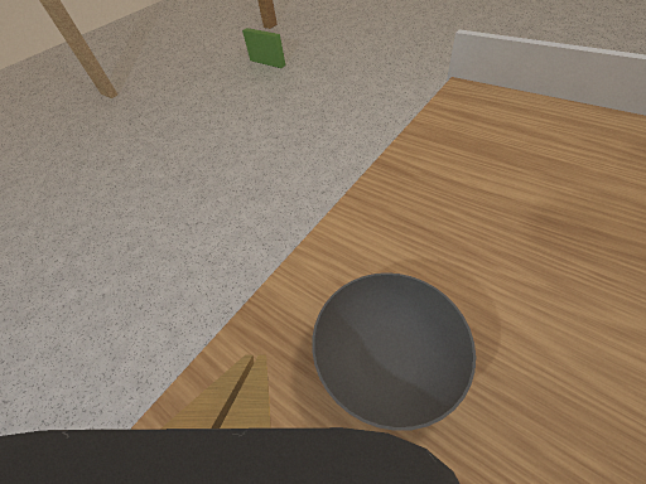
> How distant is the bowl at (394, 352) from the spot at pixel (644, 381)?
a: 8.3cm b: 53.3cm c: 28.7cm d: 15.5cm
c
> How distant is the spot at pixel (281, 243) from the spot at pixel (307, 148)?
a: 36.5cm b: 69.5cm c: 19.2cm
b
> How distant is the spot at pixel (157, 324) from the spot at pixel (618, 300)?
a: 54.4cm b: 86.3cm c: 137.0cm d: 34.3cm
c
> How distant is the spot at pixel (264, 165) from the spot at pixel (425, 209)?
a: 139.7cm b: 41.6cm c: 76.3cm d: 255.8cm
a
> If I'm looking through this camera, how far away is the spot at pixel (425, 209)?
a: 103.3cm b: 58.4cm
b
> Quick one: depth of the spot at pixel (157, 324)?
a: 89.0cm b: 61.4cm c: 128.9cm d: 42.4cm
c
> Which is at less depth: the bowl at (394, 352) or the spot at pixel (307, 148)?
a: the bowl at (394, 352) b: the spot at pixel (307, 148)
a
